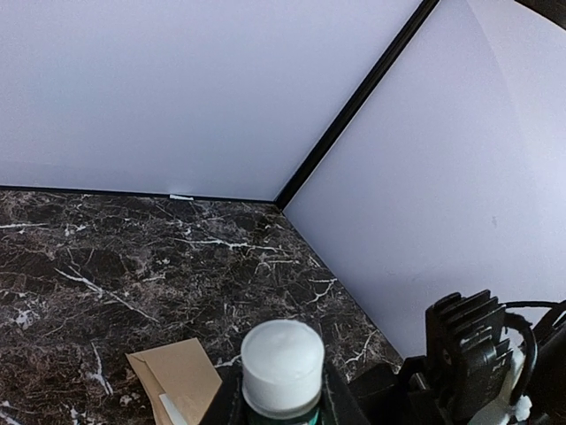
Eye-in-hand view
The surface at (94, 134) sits 18 inches from the camera.
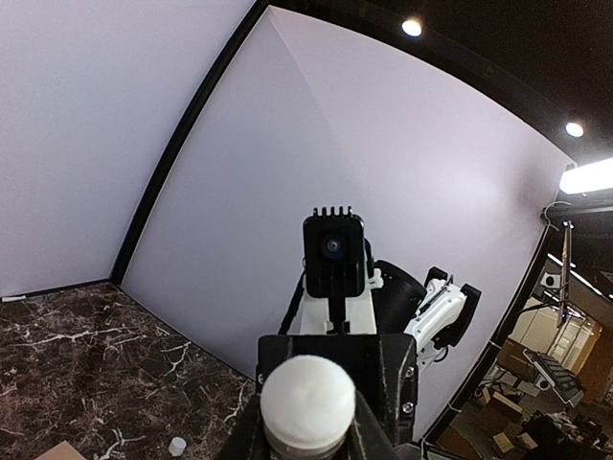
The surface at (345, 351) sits 7 inches from the camera.
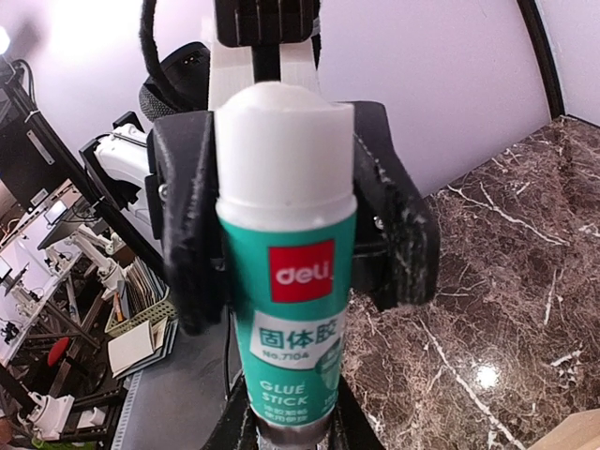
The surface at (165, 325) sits 29 inches from the camera.
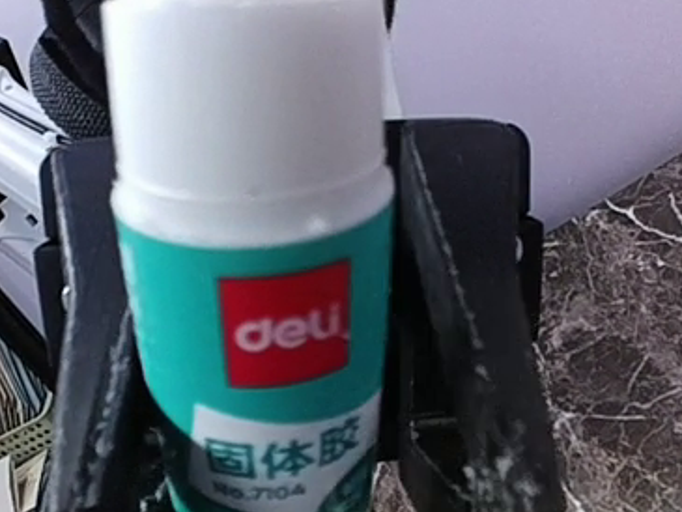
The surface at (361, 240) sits 2 inches from the camera.
